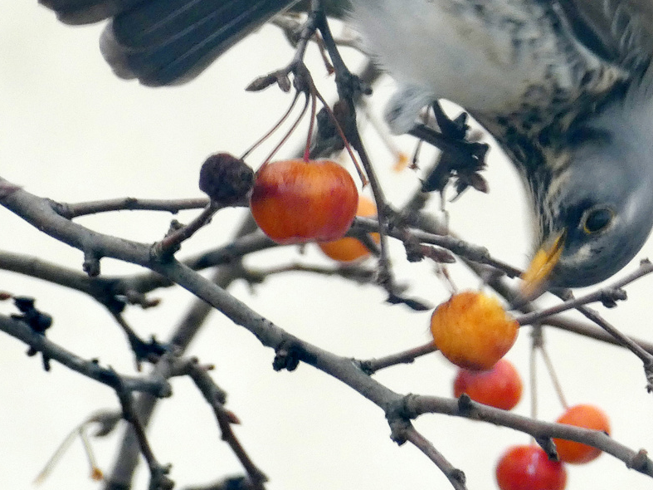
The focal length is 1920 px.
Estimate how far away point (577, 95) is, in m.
0.653
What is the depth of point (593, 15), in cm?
64.8
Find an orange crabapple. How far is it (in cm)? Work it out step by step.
Pixel: (303, 201)
Opposite edges: (249, 200), (358, 201)
Apparent size = sqrt((358 - 249)^2 + (201 - 200)^2) = 109 px
Actual size ≈ 2.8 cm
Depth = focal length * actual size / apparent size = 1920 * 2.8 / 109 = 49.3 cm
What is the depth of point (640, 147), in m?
0.661
